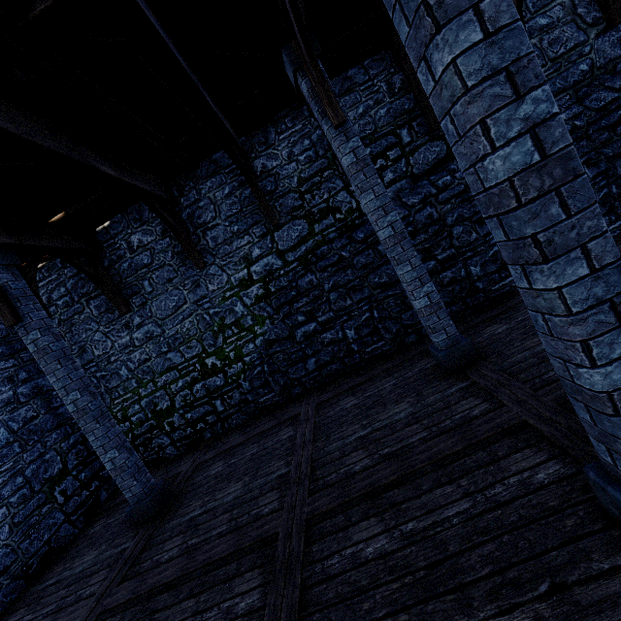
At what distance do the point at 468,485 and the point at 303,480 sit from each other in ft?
7.21

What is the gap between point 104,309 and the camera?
7.86 m

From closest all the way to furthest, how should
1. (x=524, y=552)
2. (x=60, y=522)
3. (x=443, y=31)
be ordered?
(x=443, y=31) < (x=524, y=552) < (x=60, y=522)

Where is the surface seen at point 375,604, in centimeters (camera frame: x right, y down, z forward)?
(50, 226, 239)

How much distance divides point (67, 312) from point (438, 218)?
9.28m

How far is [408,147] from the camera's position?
6.95m

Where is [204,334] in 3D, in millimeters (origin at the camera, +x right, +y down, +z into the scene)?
(-2671, 598, 7805)

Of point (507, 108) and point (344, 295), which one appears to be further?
point (344, 295)

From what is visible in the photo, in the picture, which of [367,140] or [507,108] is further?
[367,140]

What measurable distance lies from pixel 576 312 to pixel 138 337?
8.57 metres

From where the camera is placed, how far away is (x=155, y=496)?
568cm

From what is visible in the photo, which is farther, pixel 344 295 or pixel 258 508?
pixel 344 295

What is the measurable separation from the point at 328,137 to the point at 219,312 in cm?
474

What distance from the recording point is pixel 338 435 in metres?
4.99

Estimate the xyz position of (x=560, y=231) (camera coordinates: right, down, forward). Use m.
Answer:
(1.23, -0.39, 1.52)

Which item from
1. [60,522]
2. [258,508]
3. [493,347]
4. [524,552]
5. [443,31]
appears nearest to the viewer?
[443,31]

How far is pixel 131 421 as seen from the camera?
824 cm

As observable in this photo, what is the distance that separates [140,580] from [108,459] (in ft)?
7.13

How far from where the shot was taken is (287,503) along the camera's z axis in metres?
4.00

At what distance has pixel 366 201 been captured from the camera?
185 inches

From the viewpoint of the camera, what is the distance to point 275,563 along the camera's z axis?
3209 mm

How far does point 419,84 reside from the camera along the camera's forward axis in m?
6.33

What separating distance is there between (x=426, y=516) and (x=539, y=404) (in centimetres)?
174
